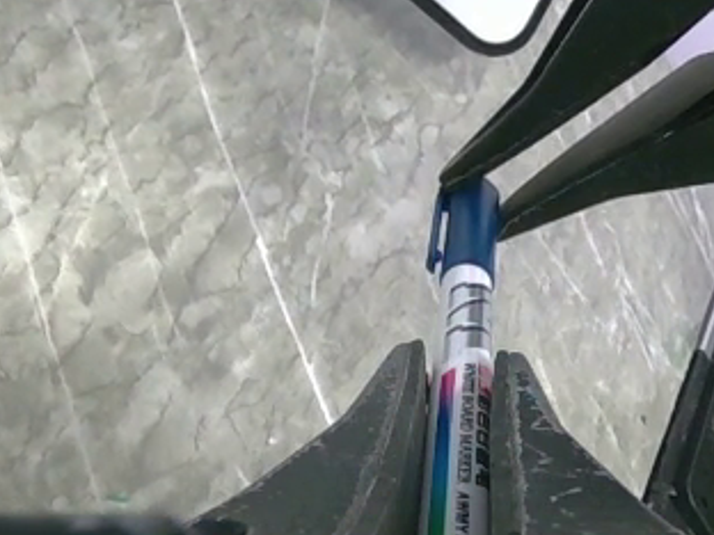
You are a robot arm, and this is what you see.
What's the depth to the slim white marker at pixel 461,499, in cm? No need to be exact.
11
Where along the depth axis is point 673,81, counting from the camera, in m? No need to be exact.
0.17
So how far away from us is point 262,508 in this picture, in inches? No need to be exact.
3
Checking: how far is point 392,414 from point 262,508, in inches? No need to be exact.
1
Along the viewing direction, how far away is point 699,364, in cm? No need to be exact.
48
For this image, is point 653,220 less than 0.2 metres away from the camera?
Nope
